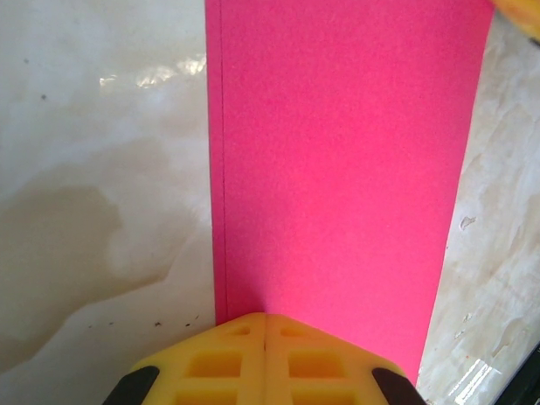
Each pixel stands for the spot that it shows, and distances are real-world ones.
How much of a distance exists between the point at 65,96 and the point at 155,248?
3.1 centimetres

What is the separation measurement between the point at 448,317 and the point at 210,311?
5.65 inches

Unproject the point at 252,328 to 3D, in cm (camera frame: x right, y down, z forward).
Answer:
(-0.4, 2.9, 8.0)

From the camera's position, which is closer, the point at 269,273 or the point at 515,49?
the point at 269,273

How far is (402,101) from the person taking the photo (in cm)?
9.9

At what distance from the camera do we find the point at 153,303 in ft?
0.233

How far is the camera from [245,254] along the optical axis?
0.081 meters

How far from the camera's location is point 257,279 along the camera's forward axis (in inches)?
3.36

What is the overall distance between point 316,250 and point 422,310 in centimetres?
8.5

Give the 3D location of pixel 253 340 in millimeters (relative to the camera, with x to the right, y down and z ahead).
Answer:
(-3, 30, 74)

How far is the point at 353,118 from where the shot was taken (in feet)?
0.290

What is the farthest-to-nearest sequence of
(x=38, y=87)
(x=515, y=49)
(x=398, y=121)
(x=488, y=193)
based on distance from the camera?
1. (x=488, y=193)
2. (x=515, y=49)
3. (x=398, y=121)
4. (x=38, y=87)

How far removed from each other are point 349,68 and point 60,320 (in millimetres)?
81

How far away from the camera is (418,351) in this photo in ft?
0.534

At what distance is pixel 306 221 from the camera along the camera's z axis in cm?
9.0

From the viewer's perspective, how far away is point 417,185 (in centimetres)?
11.7

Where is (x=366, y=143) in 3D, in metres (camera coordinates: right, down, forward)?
(0.026, -0.016, 0.095)

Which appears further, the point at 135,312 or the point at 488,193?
the point at 488,193

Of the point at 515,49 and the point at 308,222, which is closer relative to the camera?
the point at 308,222

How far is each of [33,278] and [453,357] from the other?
0.217 m

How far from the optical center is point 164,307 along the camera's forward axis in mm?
73

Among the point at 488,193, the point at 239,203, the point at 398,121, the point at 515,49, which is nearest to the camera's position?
the point at 239,203

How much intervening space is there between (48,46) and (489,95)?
0.472 feet
